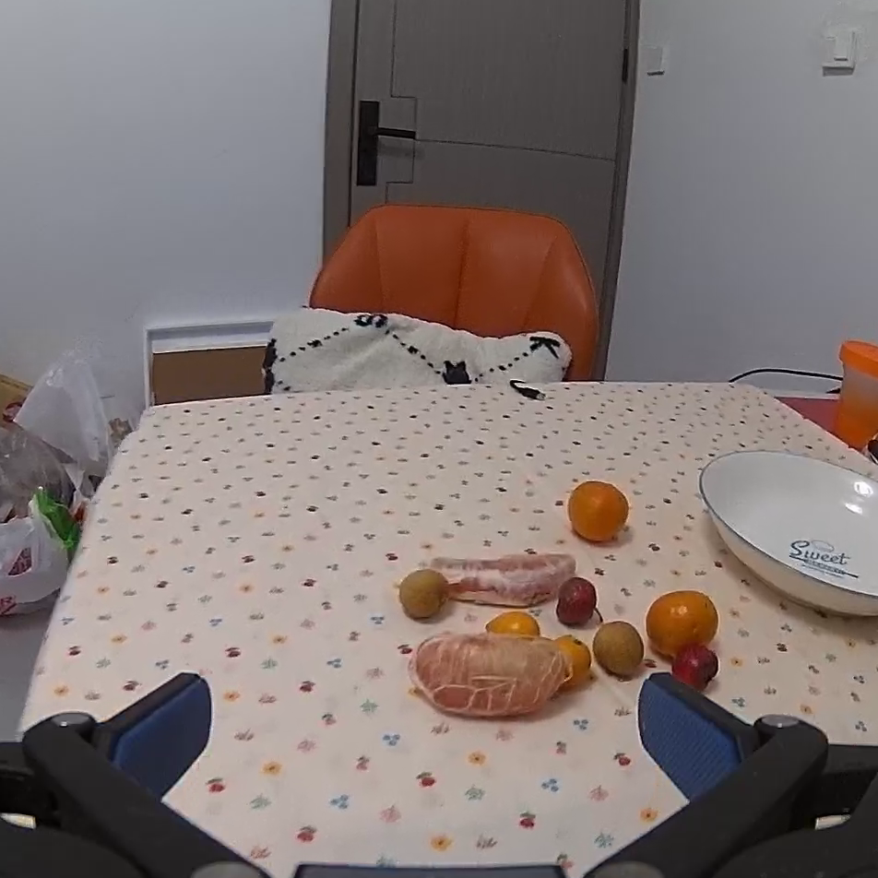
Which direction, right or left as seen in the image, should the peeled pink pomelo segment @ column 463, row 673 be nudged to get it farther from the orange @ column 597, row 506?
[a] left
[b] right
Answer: a
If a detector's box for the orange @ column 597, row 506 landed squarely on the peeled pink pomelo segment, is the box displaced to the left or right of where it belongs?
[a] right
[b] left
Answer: b
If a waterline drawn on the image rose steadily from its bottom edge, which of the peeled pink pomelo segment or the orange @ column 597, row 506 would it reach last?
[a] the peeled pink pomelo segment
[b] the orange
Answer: b
